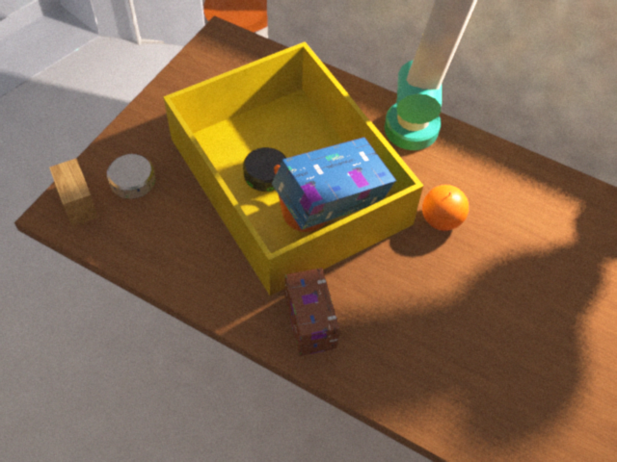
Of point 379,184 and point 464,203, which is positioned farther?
point 464,203

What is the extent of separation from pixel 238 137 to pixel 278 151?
10.7cm

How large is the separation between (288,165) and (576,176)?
0.602m

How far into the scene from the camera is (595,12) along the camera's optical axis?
1.455 metres

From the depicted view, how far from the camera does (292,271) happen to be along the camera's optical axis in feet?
4.134

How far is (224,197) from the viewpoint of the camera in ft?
4.192

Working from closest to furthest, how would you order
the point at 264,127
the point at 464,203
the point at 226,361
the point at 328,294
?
the point at 328,294
the point at 464,203
the point at 264,127
the point at 226,361

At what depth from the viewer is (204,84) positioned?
4.555 feet

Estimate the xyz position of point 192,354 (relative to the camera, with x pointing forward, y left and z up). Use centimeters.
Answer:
(194.4, 30.2, -32.2)

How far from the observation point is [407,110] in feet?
4.548

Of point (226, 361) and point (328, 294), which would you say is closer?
point (328, 294)

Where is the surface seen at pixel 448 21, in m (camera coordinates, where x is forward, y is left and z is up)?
(1.222, -0.229, 0.342)

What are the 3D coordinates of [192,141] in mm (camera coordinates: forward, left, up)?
(1313, 204, 158)

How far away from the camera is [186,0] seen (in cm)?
239.7

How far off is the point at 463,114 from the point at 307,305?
2.806 ft

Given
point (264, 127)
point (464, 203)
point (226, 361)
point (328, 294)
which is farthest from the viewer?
point (226, 361)

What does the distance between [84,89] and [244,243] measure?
1396 millimetres

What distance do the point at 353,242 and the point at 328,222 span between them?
89 mm

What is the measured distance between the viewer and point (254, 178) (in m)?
1.375

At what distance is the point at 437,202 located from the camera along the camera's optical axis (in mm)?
1316

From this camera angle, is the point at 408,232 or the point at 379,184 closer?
the point at 379,184

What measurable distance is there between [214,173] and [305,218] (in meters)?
0.192

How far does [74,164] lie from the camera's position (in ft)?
4.401
